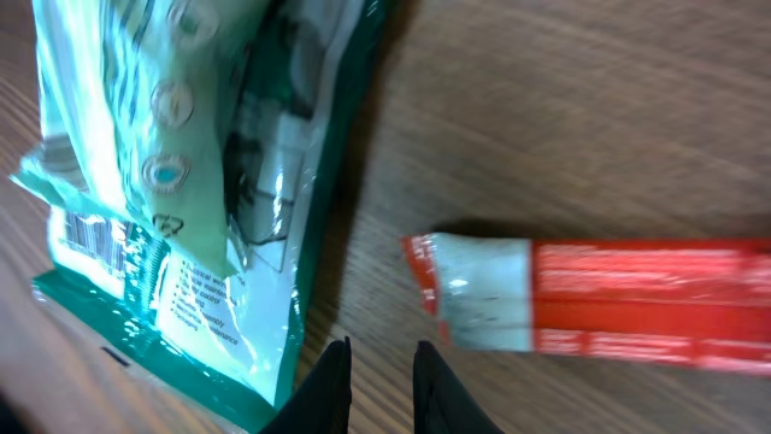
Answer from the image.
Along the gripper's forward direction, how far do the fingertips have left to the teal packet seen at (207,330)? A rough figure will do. About 0.04 m.
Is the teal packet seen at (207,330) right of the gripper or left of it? Left.
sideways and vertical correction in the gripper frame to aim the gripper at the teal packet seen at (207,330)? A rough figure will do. Left: 0.07 m, down: 0.03 m.
